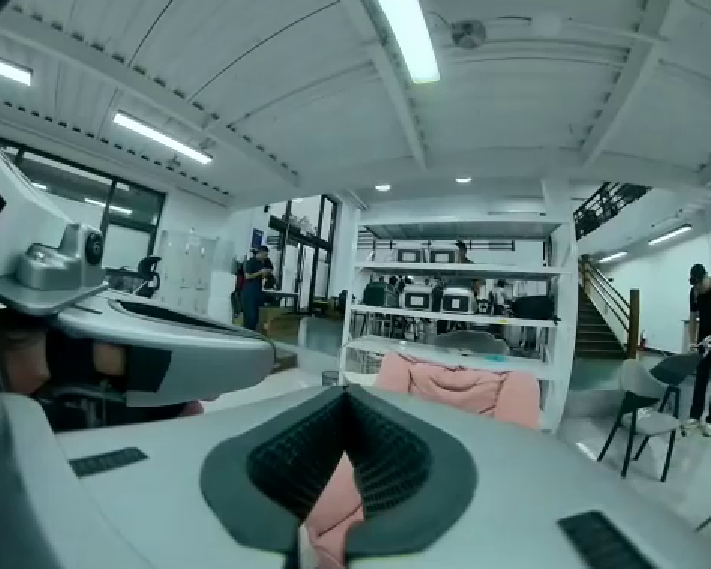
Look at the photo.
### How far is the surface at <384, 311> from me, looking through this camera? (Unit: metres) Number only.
2.058

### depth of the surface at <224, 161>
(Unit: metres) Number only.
2.853

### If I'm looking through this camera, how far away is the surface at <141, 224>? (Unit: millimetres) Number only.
2949

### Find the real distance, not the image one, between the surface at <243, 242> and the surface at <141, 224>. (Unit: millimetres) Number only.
2004

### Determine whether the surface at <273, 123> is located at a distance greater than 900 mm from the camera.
yes

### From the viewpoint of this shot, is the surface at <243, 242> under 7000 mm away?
yes

